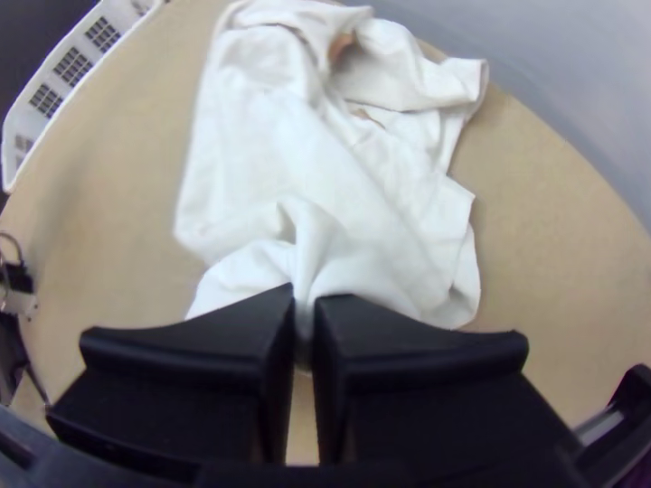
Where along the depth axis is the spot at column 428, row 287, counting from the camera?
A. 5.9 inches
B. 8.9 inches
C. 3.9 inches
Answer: B.
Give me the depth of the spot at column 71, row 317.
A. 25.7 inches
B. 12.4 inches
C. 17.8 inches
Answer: B.
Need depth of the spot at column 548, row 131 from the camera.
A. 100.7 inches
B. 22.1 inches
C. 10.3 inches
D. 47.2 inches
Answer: C.
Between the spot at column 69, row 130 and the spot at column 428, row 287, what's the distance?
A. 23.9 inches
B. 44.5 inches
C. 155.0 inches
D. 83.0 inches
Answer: A.
